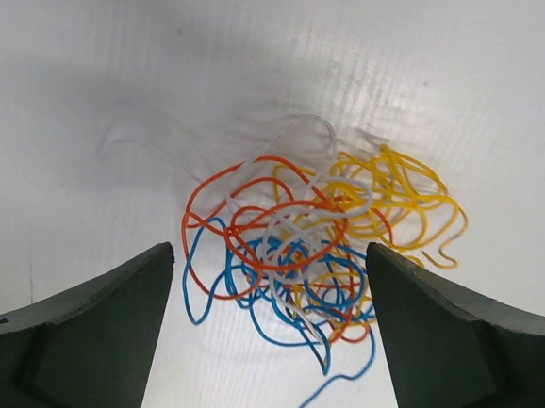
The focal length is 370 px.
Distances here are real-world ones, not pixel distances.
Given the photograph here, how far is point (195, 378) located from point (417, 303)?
0.176m

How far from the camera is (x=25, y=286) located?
0.193m

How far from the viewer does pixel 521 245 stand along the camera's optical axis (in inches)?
8.07

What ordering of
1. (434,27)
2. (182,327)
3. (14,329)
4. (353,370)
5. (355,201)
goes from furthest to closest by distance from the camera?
(353,370), (182,327), (355,201), (434,27), (14,329)

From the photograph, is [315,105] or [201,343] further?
[201,343]

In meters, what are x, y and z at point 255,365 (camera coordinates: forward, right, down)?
(0.227, -0.010, 0.100)

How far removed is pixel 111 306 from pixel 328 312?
133 mm

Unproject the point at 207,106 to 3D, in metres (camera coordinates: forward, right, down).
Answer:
(0.162, -0.028, -0.042)

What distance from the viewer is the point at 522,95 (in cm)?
17.0

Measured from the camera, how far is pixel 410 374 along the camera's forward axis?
4.03 inches

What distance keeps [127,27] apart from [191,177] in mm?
67

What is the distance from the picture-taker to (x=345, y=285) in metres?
0.198

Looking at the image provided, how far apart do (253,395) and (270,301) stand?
76mm

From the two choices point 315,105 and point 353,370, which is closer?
point 315,105

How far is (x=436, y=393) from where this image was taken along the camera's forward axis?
8.6 centimetres

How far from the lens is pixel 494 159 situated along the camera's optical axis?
0.182m

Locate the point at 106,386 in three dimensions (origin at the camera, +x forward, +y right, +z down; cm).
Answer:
(9.1, -4.1, 4.5)

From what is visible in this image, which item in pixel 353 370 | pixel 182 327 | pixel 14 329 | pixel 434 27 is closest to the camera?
pixel 14 329

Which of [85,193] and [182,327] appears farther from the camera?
[182,327]

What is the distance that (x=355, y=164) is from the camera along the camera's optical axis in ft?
0.583

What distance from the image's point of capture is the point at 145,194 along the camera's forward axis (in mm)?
177

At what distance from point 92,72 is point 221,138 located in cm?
5.9

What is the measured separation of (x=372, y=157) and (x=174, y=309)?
5.26 inches
